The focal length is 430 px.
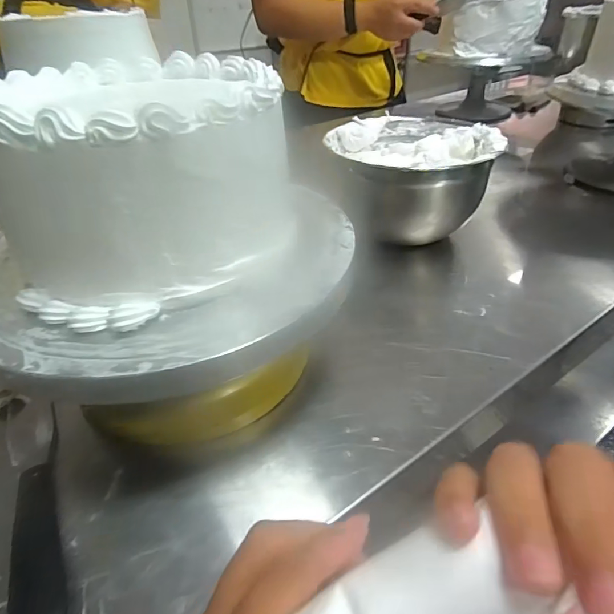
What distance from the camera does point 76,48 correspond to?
0.59m

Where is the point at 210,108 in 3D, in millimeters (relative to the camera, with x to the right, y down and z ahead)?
(-50, -103, 226)

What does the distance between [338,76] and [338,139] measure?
0.70m

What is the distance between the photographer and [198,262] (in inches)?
10.30

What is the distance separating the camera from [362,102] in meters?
1.19

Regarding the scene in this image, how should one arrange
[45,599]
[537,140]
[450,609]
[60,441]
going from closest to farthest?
1. [450,609]
2. [45,599]
3. [60,441]
4. [537,140]

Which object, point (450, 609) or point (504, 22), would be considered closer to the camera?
point (450, 609)

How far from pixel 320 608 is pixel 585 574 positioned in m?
0.08

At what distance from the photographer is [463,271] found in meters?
1.30

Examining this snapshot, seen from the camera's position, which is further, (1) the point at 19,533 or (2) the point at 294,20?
(2) the point at 294,20

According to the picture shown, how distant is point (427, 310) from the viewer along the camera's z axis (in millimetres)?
611

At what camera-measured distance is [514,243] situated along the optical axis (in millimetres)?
1198

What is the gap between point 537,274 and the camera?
1.19m

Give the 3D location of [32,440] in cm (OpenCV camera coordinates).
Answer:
(-21.2, 10.3, 33.4)

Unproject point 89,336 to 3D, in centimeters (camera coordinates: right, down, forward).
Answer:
(-12.9, 1.8, 25.7)

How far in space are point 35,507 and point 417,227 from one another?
46.6 cm

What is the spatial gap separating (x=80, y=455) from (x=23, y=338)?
115 mm

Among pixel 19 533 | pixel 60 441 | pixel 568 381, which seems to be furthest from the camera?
pixel 568 381

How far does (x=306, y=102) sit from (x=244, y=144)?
1016 mm

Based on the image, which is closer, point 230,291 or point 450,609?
point 450,609

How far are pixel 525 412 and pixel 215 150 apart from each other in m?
1.32

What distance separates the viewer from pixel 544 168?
106.0cm

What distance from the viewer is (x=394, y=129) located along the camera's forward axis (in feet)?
2.00
